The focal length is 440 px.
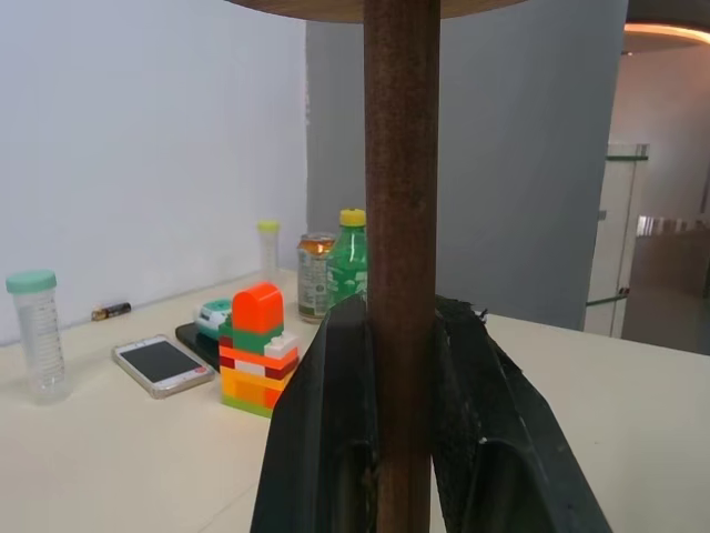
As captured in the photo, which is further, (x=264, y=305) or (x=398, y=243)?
(x=264, y=305)

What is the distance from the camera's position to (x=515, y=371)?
68 millimetres

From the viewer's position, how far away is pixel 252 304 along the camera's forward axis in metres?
0.36

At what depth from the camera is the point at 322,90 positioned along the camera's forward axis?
83.3 cm

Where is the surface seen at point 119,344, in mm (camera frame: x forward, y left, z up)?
(519, 282, -92)

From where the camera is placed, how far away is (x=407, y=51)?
0.07 metres

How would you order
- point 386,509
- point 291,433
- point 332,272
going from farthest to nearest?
point 332,272 > point 386,509 > point 291,433

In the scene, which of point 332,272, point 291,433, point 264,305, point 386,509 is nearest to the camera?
point 291,433

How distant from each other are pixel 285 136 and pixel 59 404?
58.6 centimetres

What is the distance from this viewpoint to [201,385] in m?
0.43

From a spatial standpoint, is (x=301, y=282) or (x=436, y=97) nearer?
(x=436, y=97)

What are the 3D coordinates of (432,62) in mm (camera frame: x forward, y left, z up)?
(73, -13, 34)

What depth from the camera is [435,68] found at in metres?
0.07

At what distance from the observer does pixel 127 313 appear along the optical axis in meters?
0.62

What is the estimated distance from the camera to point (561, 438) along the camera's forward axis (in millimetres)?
61

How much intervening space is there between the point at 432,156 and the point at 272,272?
645 mm

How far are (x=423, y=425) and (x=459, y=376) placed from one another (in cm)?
2.1

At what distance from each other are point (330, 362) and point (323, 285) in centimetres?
49.4

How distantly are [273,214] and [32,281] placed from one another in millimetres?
492

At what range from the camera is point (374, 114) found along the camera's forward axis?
74 mm

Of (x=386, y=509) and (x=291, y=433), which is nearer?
(x=291, y=433)

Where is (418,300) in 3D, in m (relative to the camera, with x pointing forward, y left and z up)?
(0.077, -0.011, -0.006)
